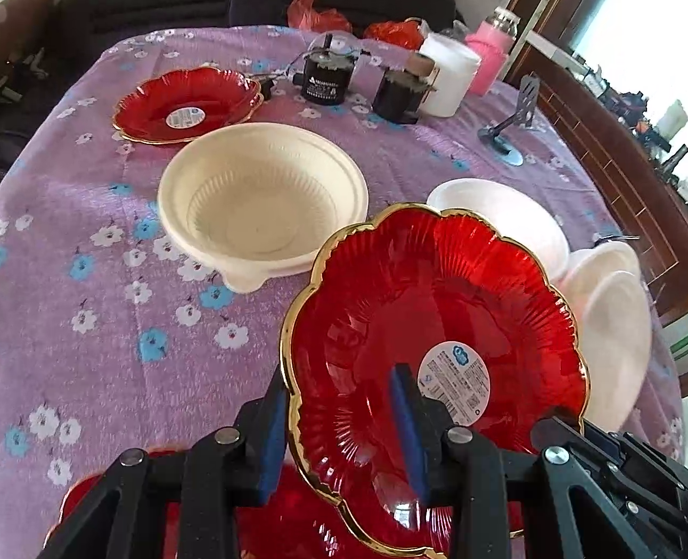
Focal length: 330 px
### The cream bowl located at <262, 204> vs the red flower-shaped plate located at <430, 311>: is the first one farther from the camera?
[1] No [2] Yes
2

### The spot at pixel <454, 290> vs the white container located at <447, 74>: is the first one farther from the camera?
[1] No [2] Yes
1

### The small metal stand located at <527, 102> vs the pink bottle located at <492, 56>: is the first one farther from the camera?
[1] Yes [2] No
2

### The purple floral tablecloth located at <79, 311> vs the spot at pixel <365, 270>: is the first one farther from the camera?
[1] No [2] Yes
2

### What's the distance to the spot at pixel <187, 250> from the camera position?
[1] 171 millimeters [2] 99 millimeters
1

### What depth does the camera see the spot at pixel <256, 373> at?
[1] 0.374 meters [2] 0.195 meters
2

